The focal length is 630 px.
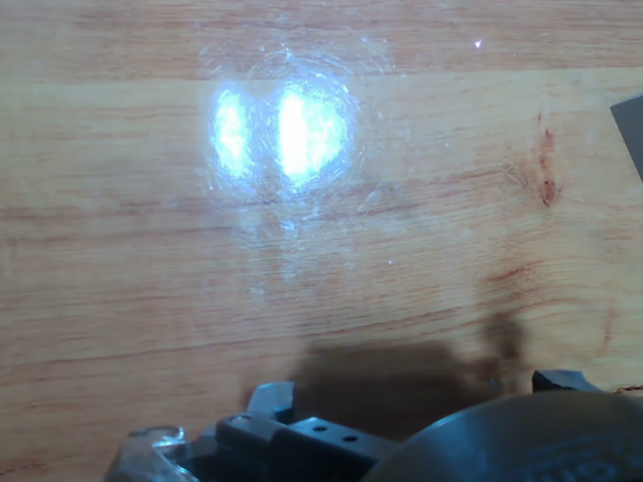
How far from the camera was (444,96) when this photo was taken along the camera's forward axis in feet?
1.401

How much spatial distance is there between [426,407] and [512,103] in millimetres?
214

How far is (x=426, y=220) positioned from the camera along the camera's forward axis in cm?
42.9

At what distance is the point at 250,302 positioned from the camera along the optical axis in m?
0.426

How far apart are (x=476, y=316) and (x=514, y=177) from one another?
3.83 inches

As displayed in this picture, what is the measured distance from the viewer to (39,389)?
42.3cm

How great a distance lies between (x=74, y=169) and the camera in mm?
420

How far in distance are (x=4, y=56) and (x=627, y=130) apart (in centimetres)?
41.7

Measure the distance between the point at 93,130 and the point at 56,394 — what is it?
0.181m

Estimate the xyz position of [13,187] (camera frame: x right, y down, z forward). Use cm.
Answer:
(-20.8, -3.6, 41.9)

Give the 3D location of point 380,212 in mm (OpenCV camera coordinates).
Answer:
(40, -19, 427)

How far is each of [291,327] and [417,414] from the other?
104 mm

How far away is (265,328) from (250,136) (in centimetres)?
13.1

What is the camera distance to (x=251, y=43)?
0.422 m

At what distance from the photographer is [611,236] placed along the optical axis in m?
0.432

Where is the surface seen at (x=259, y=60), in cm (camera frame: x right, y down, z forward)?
(-4.2, -12.2, 42.3)

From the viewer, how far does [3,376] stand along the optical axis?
42.2 cm

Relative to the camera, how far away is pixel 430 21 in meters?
0.425
